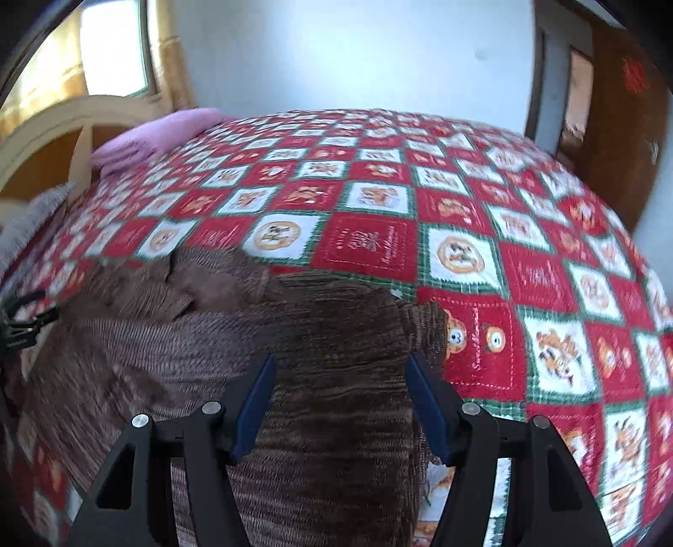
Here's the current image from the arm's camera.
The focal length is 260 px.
1. please estimate depth for the point at 292,77
Reply in plain English.
The point at 292,77 appears at a camera distance of 1.17 metres.
2. Of the two, the point at 495,410 and the point at 496,102, which one is farther back? Reply in plain English.
Between the point at 496,102 and the point at 495,410, the one that lies farther from the camera is the point at 496,102.
3. From this vantage point, how far off is the point at 303,94? Reply in plain English.
The point at 303,94 sits 1.27 metres from the camera.
4. Need the closer of the point at 407,306 and the point at 372,98 to the camera. Reply in plain English.
Depth-wise, of the point at 407,306 and the point at 372,98, the nearer is the point at 407,306.
5. So how far away from us is the point at 136,293 in this picture? Reply in plain English.
In camera coordinates, the point at 136,293 has a depth of 0.20 metres.
